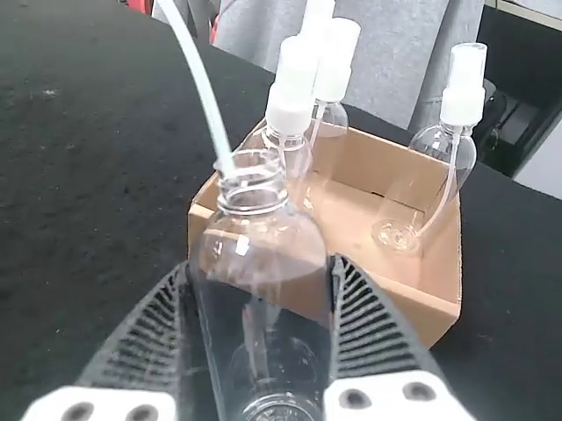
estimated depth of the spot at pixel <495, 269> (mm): 306
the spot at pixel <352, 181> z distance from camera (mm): 339
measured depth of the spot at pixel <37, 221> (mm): 260
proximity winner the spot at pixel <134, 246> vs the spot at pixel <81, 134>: spot at pixel <134, 246>
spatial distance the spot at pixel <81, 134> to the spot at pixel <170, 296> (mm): 272
